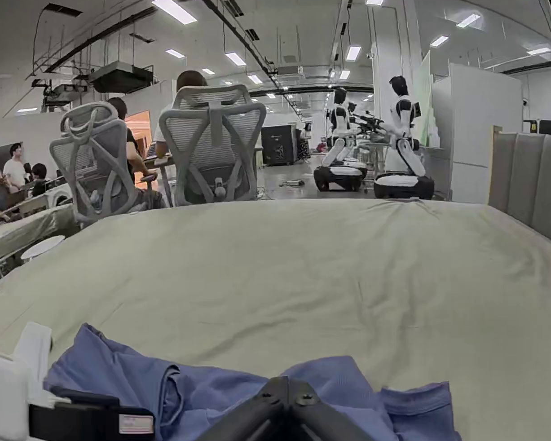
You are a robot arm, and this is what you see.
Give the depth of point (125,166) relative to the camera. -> Point (125,166) sits about 1396 mm away.
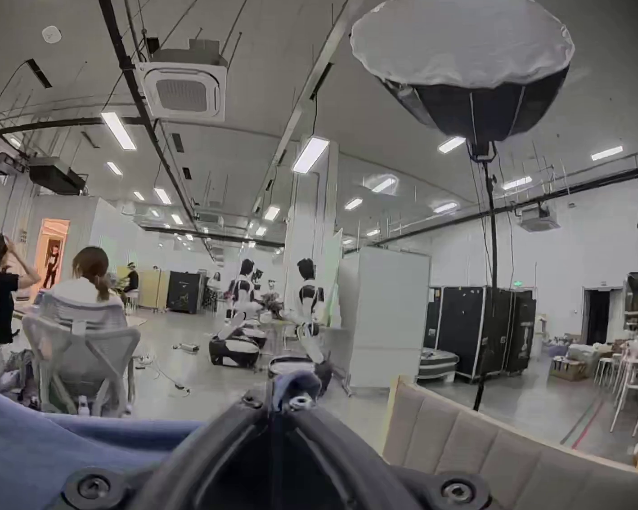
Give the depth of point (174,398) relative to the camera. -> Point (174,398) sits about 1850 mm away.
